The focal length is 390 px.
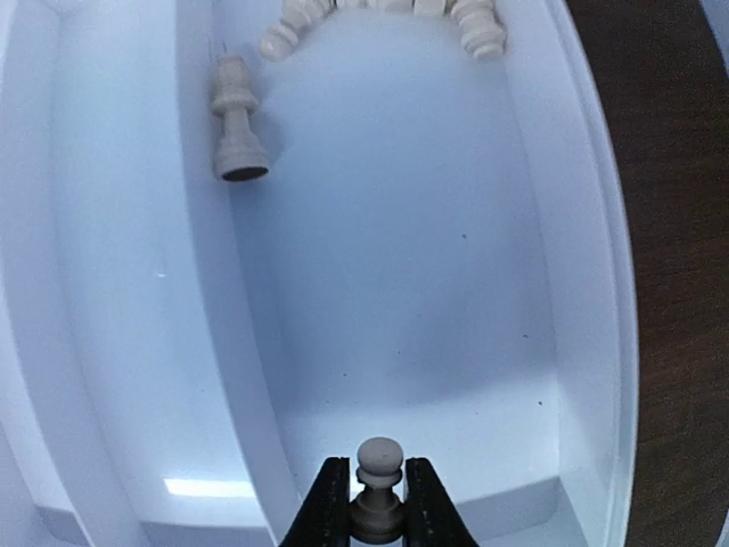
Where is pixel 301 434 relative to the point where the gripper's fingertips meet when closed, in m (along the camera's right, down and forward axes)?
(-0.025, 0.001, 0.029)

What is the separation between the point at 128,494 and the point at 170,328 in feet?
0.269

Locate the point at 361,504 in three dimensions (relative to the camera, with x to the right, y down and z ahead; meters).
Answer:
(-0.002, 0.053, 0.076)

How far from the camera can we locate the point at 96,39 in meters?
0.114

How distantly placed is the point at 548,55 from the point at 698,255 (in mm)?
111

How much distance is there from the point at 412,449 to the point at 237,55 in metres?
0.148

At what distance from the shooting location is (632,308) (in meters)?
0.083

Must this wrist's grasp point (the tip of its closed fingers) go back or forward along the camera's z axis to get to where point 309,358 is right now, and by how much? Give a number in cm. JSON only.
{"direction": "forward", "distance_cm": 2.8}

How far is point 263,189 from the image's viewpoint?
0.117 m

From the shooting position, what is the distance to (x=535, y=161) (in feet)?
0.369

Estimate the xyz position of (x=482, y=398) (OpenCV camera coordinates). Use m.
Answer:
(0.038, 0.043, 0.121)

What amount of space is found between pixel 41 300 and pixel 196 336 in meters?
0.064

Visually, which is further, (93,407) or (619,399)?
(93,407)

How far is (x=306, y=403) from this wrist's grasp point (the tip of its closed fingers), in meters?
0.038

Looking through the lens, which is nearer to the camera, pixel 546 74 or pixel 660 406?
pixel 546 74

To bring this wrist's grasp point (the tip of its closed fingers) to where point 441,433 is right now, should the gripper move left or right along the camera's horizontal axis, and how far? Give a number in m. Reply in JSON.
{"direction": "right", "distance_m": 0.022}

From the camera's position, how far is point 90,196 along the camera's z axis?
11.7 centimetres

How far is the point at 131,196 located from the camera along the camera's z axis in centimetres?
11.8

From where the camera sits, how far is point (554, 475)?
0.404ft

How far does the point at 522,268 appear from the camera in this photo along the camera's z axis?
0.119 meters

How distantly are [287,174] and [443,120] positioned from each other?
0.173 feet

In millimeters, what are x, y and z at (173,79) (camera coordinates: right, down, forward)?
(-71, -69, 116)

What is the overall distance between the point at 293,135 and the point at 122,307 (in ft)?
0.282

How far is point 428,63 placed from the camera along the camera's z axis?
115 millimetres

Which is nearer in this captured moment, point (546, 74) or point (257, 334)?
point (546, 74)
